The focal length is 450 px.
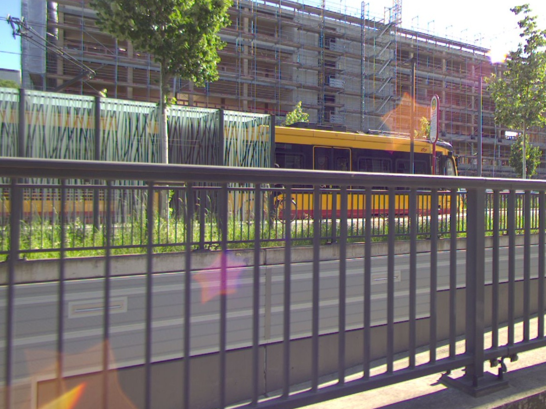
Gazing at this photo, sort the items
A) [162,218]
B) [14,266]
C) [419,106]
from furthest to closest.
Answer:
[419,106] → [162,218] → [14,266]

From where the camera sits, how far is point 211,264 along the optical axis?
7521 millimetres

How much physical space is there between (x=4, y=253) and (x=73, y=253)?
106 cm

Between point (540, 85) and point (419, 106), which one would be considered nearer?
point (540, 85)

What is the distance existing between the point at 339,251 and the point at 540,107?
864cm

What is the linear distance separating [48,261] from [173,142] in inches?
155

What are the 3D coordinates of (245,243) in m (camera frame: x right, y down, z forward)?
(-0.46, 0.66, 8.21)

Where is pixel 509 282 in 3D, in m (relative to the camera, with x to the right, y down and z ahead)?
(5.60, 1.80, 10.15)

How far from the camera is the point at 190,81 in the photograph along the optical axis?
9186 millimetres

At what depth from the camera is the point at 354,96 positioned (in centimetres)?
5157

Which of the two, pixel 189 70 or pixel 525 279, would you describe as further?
pixel 525 279

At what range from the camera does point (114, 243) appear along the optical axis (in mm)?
7107

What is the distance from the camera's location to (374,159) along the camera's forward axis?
62.1 feet

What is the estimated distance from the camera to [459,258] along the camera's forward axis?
953 cm

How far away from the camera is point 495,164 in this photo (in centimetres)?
6094

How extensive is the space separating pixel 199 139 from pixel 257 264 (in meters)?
3.60

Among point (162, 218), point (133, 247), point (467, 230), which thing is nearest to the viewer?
point (467, 230)

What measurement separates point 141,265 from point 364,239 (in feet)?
13.2

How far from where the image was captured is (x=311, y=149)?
15226mm

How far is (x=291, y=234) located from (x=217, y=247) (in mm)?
1730

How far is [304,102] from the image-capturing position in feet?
157

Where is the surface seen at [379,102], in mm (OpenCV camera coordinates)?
(12841, -11851, 53025)

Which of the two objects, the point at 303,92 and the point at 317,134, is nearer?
the point at 317,134
